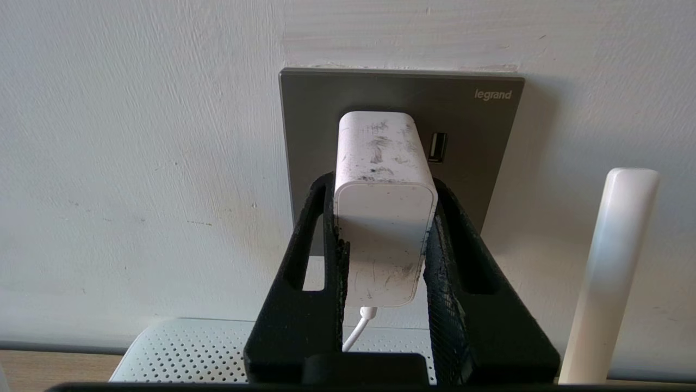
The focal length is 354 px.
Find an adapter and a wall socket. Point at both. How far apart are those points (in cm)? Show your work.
Adapter: pixel (384, 196), depth ≈ 9.8 cm
Wall socket: pixel (310, 109), depth ≈ 13.0 cm
Offset across the image ≈ 4.0 cm
Depth offset = 13.0 − 9.8 = 3.2 cm
Distance = √(offset across the image² + depth offset²) = √(4.0² + 3.2²) = 5.1 cm
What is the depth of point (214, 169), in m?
0.16
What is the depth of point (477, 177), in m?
0.14
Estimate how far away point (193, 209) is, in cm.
17.8
